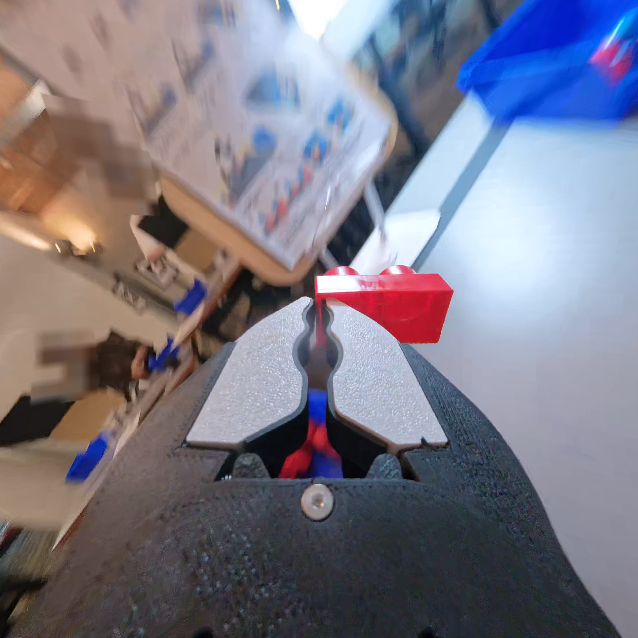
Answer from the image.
Q: Compute the depth of the point at (547, 126) in camera coordinates.
A: about 0.419 metres
Q: What's the distance from my viewpoint to the point at (220, 309)?
A: about 1.676 metres
Q: Depth to the point at (18, 402), please.
A: about 1.253 metres
Q: Work out whether the point at (235, 630) or the point at (578, 187) is the more distant one.
A: the point at (578, 187)
Q: As seen in the photo, which lies farther from the camera: the point at (622, 493) or the point at (184, 165)?
A: the point at (184, 165)
